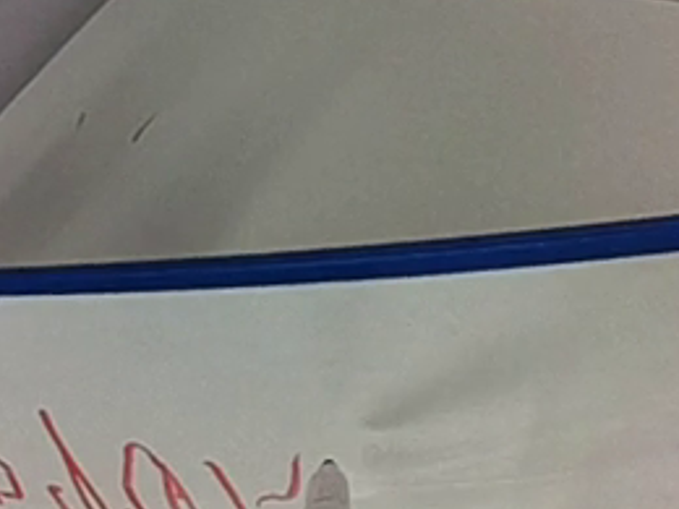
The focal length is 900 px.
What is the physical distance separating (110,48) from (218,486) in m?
0.506

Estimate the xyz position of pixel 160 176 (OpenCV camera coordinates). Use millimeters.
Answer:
(-110, -47, 544)

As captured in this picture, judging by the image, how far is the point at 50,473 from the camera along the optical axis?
9.33 inches

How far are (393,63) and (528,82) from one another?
3.56 inches

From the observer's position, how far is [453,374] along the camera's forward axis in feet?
0.589

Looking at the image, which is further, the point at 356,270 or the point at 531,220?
the point at 531,220

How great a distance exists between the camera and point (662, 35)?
473mm

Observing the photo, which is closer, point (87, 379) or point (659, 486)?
point (659, 486)

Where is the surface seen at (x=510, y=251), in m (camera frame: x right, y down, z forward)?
(0.031, 0.000, 0.161)

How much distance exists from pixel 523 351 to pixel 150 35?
54.2 centimetres

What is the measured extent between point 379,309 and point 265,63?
1.410 ft

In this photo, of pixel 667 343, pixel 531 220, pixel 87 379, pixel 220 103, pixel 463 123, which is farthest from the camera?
pixel 220 103

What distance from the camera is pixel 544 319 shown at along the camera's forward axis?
16.7 cm

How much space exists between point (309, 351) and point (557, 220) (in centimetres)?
26.5

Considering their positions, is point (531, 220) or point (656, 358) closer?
point (656, 358)

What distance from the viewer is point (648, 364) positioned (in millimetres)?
167

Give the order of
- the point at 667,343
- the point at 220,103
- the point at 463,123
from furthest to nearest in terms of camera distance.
1. the point at 220,103
2. the point at 463,123
3. the point at 667,343

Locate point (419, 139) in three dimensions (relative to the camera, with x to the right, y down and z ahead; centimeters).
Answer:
(4.4, -6.3, 48.9)

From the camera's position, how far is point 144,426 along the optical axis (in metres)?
0.214

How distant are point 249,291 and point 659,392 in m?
0.084

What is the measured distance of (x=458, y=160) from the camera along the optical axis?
0.468m

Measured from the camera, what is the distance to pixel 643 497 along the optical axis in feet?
0.609

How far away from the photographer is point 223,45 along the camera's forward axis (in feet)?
1.998
